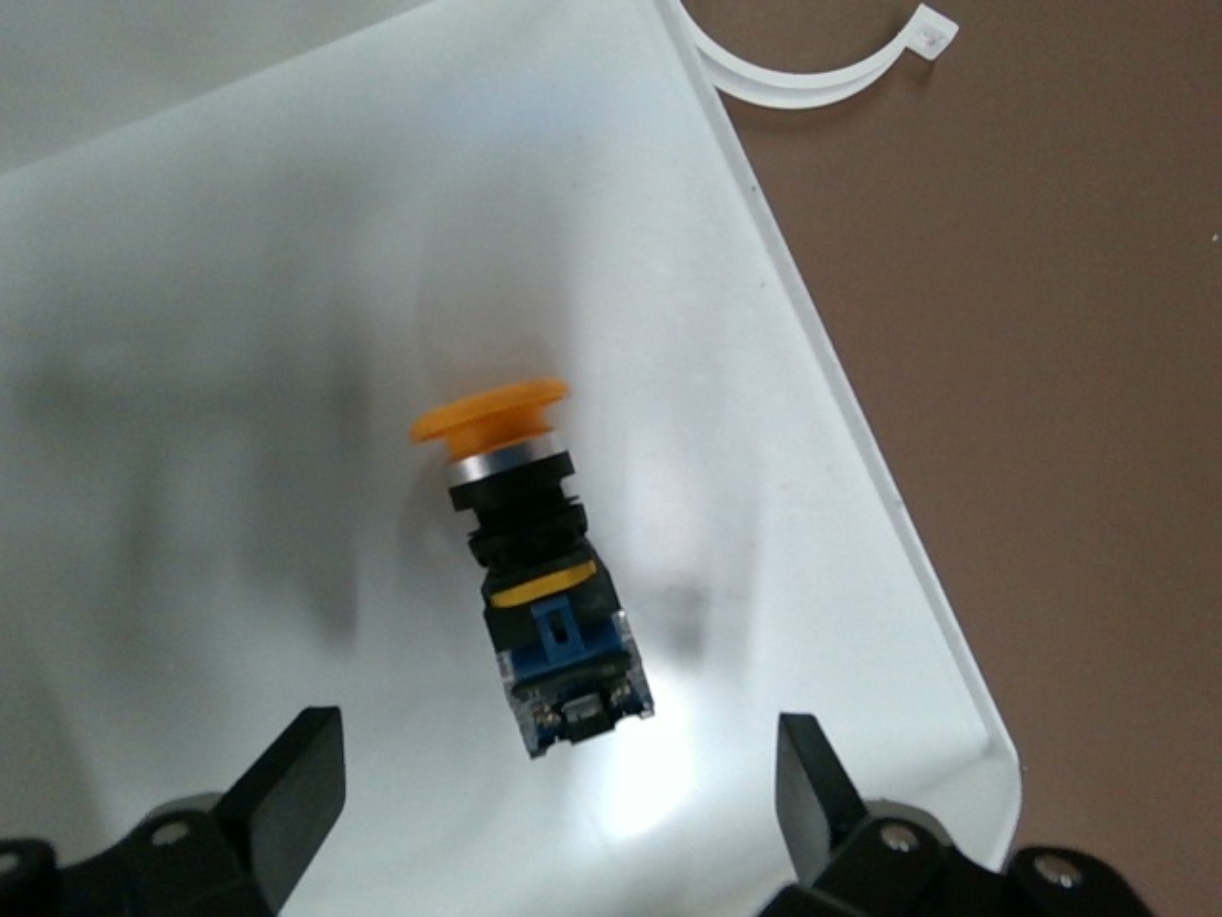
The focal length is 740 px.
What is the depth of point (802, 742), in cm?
13.3
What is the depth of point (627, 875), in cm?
20.6
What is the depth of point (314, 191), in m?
0.196
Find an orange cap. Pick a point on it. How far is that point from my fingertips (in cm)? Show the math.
Where the fingertips would meet: pixel (567, 730), depth ≈ 16.4 cm
Orange cap: pixel (506, 415), depth ≈ 17.4 cm
Ahead = object depth − fingertip depth = 17.4 − 16.4 = 1.0 cm
Right of the fingertips ≈ -1.5 cm
Down from the fingertips ≈ -7.1 cm
Distance = √(ahead² + right² + down²) = √(1.0² + (-1.5)² + (-7.1)²) = 7.3 cm
